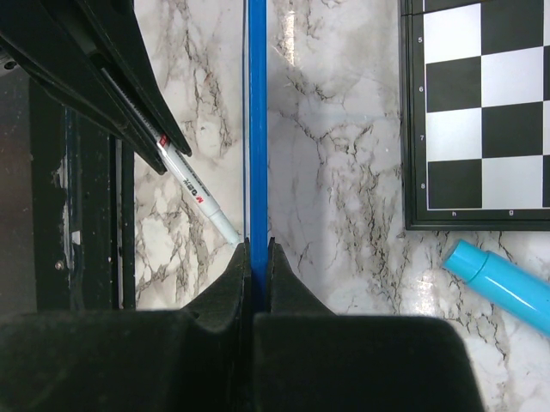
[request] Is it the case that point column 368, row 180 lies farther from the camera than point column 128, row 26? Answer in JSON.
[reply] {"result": true}
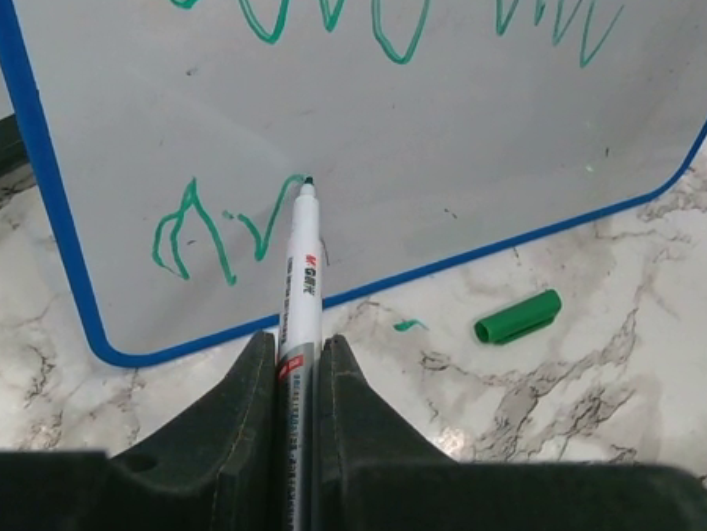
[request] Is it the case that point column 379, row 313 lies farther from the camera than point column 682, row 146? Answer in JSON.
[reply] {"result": false}
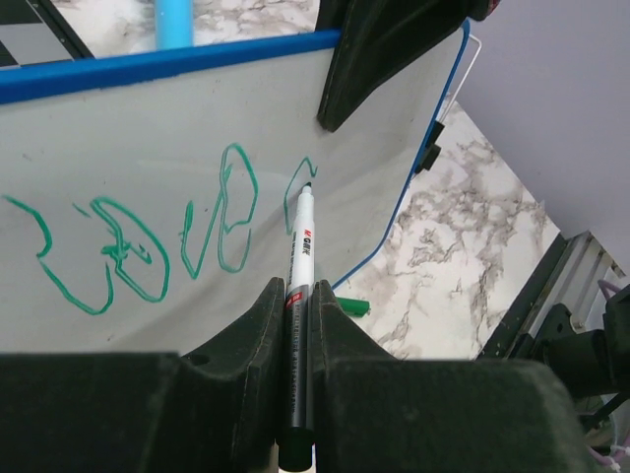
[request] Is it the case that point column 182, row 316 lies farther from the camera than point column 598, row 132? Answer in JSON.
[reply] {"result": false}
